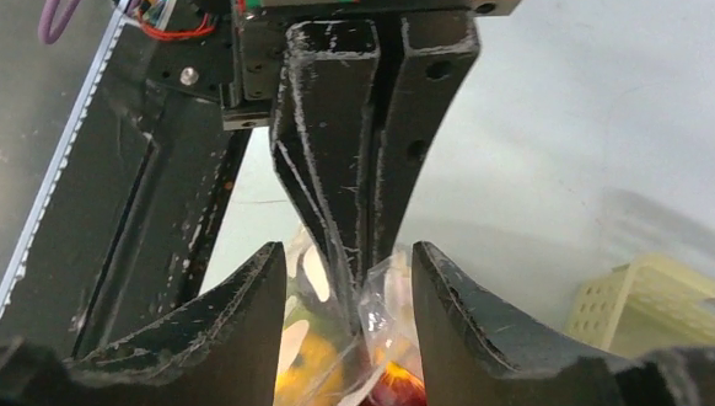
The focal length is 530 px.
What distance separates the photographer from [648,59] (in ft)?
1.62

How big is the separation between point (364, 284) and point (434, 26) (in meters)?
0.09

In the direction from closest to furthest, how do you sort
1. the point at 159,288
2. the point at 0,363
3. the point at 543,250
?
the point at 0,363 < the point at 159,288 < the point at 543,250

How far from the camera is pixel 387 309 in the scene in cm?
18.2

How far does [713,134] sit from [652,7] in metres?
0.13

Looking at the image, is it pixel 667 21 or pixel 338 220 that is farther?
pixel 667 21

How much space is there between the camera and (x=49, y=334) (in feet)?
1.27

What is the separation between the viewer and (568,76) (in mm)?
481

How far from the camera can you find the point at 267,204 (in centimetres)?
43.2

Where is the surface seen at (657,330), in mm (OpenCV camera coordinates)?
(248, 105, 439)

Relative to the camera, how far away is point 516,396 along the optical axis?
55 millimetres

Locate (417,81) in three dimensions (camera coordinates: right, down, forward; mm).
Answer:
(16, -32, 140)

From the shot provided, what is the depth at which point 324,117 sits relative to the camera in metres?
0.14

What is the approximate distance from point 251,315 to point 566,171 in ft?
1.39

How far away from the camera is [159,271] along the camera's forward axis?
409 mm

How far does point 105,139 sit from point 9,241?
0.345ft

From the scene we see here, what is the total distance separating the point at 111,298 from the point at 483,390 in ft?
1.29

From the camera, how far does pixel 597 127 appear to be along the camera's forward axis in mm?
474

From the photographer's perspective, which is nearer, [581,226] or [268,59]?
[268,59]

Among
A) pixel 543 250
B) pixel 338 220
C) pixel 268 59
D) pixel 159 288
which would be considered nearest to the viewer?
pixel 268 59

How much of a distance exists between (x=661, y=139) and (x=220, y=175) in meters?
0.39

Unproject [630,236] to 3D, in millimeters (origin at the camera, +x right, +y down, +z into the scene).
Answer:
(235, 29, 457)

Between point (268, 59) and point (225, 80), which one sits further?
point (225, 80)
